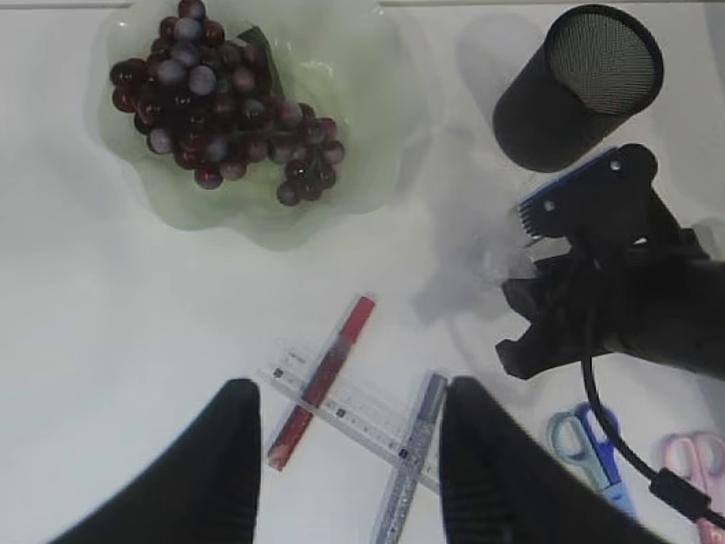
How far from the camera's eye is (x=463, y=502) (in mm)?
104

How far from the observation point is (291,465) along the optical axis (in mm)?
457

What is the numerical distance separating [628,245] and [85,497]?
0.357 metres

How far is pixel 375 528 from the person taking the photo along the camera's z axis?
1.502 feet

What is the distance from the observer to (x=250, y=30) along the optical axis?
0.480 metres

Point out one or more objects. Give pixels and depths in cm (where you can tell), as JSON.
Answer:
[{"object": "red glue", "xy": [324, 378], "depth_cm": 46.8}, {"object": "silver glue", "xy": [403, 481], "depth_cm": 46.4}, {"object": "black mesh pen holder", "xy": [580, 83]}, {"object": "clear ruler", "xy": [365, 412]}]

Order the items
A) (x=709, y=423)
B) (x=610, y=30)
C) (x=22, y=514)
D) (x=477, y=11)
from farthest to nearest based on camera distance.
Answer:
(x=477, y=11), (x=709, y=423), (x=610, y=30), (x=22, y=514)

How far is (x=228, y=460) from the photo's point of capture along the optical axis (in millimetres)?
92

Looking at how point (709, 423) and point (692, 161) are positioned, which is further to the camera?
point (692, 161)

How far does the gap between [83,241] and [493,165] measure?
0.312 m

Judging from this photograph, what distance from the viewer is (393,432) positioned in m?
0.472

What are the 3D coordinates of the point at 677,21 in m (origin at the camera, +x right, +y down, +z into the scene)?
(0.272, -0.217, 0.592)

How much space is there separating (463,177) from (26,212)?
1.050ft

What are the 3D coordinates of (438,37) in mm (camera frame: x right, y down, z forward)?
(62, -192, 550)

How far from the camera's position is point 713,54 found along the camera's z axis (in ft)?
1.938

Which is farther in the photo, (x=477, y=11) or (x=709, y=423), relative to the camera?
(x=477, y=11)

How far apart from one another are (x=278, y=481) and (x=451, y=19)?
1.261 feet

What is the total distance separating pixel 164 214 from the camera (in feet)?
1.403
